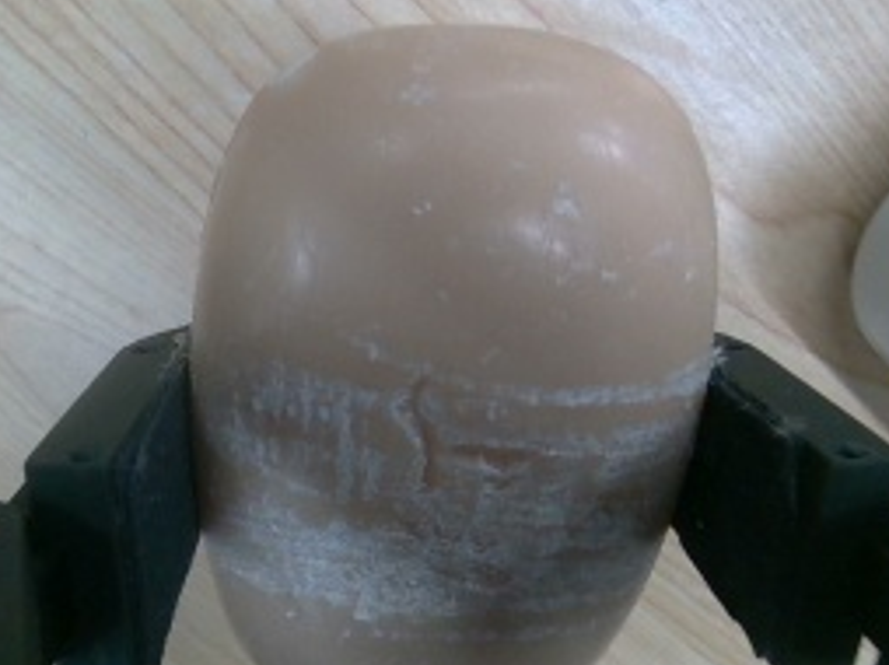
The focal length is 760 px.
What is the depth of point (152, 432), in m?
0.07
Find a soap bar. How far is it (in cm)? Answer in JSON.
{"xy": [453, 313], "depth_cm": 6.8}
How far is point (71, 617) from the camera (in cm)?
7.1
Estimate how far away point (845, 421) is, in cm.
7.6
